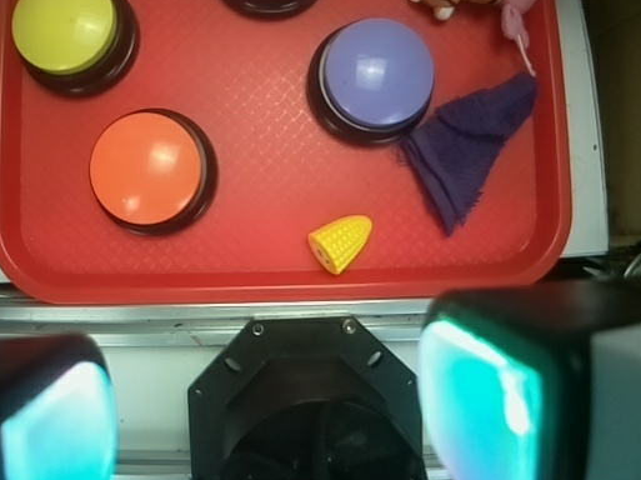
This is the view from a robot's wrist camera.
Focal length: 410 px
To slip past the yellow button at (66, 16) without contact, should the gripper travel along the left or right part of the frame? right
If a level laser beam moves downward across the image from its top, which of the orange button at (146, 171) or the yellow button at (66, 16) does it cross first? the yellow button
